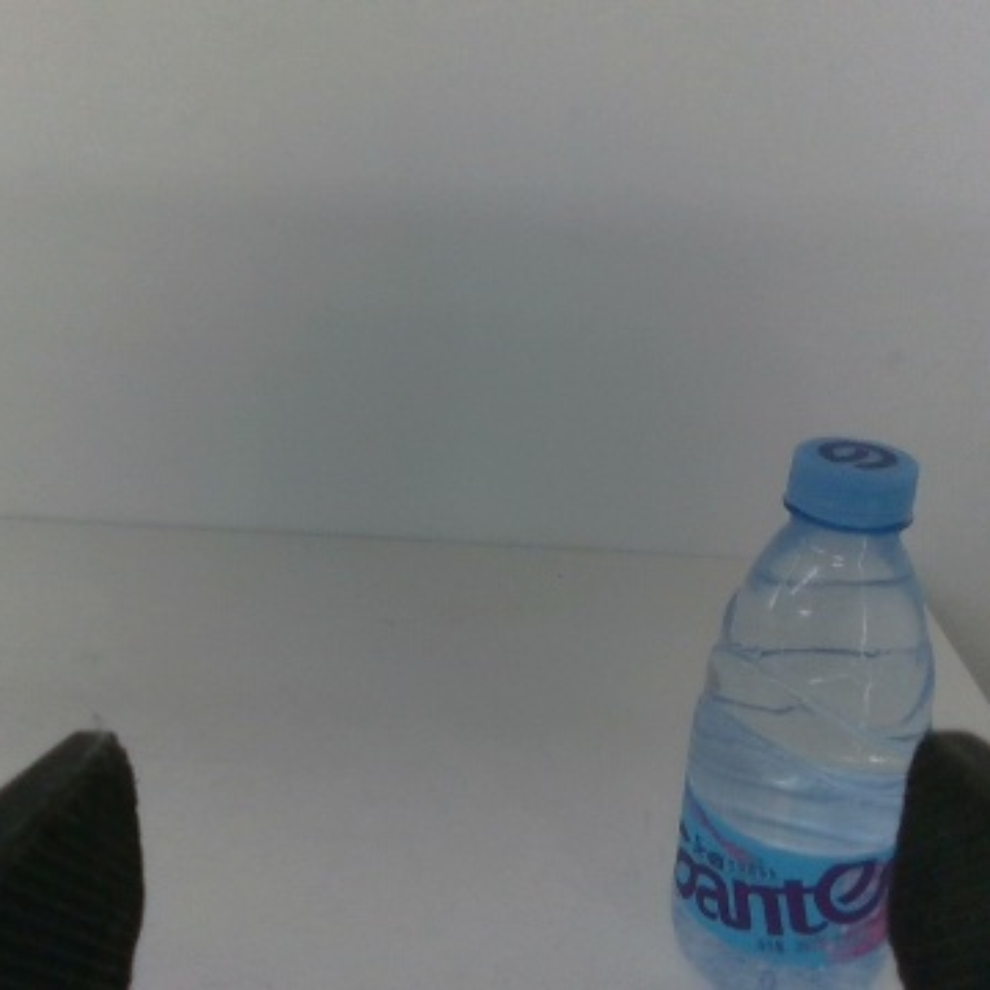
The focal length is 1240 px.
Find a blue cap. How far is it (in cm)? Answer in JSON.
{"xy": [853, 477], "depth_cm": 31.0}
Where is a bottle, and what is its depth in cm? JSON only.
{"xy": [812, 719], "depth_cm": 32.6}
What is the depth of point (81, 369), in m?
0.630
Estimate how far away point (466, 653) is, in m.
0.550
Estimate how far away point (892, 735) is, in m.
0.328
